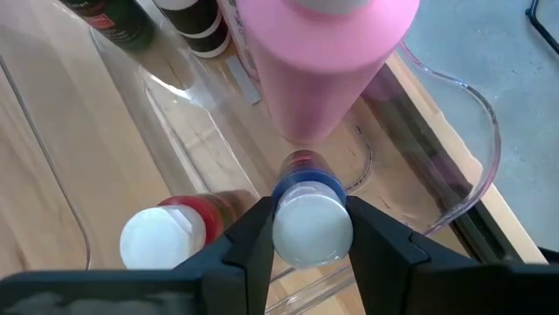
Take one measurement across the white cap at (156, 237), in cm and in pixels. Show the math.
Actual span ≈ 3.1 cm
Endpoints: (120, 237), (205, 237)
Apparent span = 205 - 120 = 85 px
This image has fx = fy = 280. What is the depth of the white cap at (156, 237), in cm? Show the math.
Distance from the camera = focal length * actual span / apparent span = 280 * 3.1 / 85 = 10.2 cm
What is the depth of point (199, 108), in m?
0.21
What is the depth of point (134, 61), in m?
0.22
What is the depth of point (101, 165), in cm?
21.1
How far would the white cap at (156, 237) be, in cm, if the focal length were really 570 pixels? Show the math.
Distance from the camera = focal length * actual span / apparent span = 570 * 3.1 / 85 = 20.8 cm
